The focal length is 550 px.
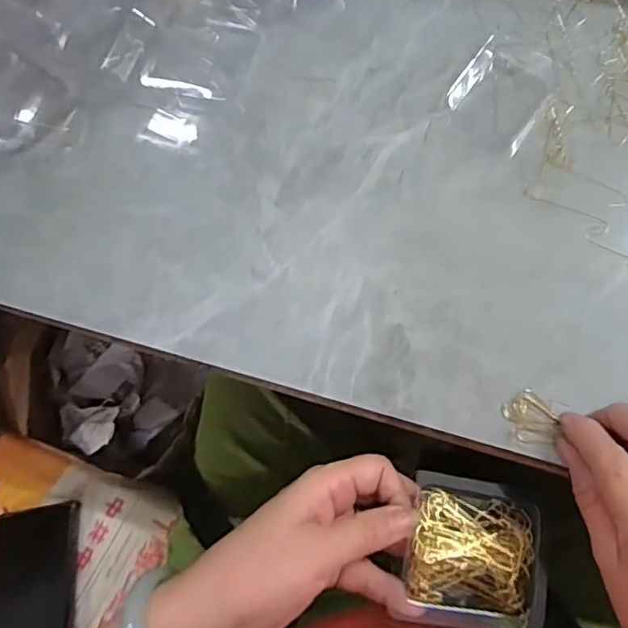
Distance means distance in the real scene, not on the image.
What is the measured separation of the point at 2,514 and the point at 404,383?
1.634 ft

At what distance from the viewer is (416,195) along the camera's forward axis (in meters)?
0.373

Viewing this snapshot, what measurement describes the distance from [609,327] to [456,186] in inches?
5.45

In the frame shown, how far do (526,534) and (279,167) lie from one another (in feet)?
0.943

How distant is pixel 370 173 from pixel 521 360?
16.4cm

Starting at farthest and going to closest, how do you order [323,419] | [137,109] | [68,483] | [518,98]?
[68,483] > [323,419] > [137,109] > [518,98]

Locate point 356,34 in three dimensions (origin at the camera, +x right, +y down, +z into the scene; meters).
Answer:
(0.034, -0.229, 0.419)

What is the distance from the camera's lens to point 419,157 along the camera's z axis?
1.242 feet

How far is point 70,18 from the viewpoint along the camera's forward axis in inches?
17.95

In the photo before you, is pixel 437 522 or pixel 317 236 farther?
pixel 317 236

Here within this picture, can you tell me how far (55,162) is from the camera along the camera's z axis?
0.441m

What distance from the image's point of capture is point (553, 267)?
342mm

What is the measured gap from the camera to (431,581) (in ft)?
1.103

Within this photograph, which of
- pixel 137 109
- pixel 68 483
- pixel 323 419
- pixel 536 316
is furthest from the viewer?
pixel 68 483

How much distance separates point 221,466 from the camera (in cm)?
55.7

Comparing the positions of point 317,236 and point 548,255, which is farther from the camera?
point 317,236

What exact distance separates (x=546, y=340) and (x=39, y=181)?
14.86 inches

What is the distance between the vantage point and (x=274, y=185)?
1.298ft

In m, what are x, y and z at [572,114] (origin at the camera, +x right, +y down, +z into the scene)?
(0.191, -0.147, 0.362)

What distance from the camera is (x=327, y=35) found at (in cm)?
42.3

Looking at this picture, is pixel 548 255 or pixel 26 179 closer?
pixel 548 255

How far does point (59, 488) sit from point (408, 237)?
1.576 feet

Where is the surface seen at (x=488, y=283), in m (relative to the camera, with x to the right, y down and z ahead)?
(0.115, -0.021, 0.348)
